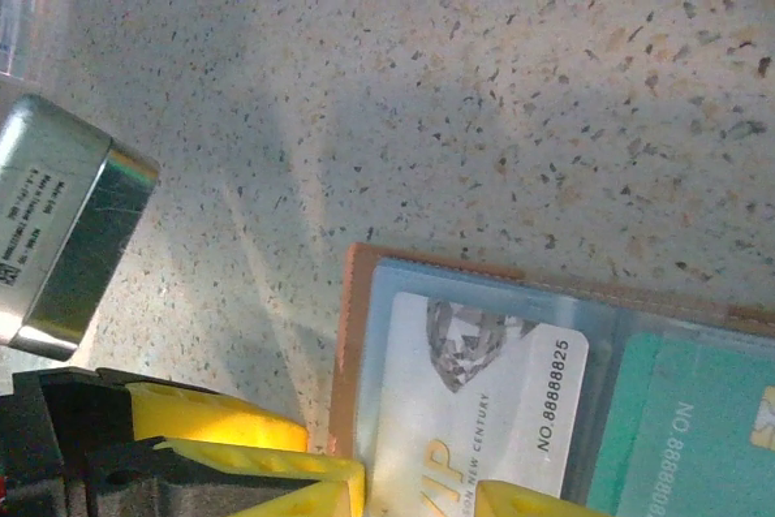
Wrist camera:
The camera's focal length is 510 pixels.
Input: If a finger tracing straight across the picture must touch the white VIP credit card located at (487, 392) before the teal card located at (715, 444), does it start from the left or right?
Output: left
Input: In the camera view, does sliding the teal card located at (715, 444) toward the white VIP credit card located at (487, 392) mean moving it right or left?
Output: left
